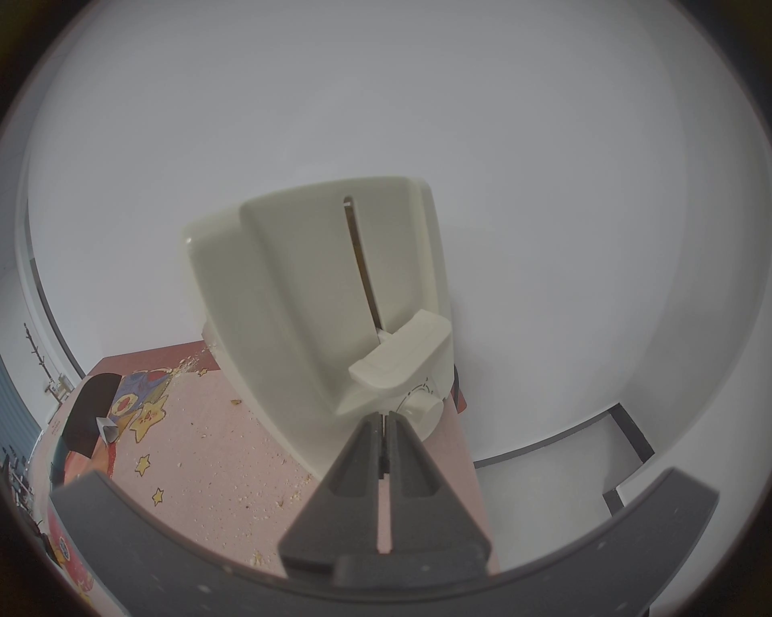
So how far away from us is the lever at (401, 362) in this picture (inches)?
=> 3.2 inches
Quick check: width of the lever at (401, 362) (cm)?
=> 2.5 centimeters
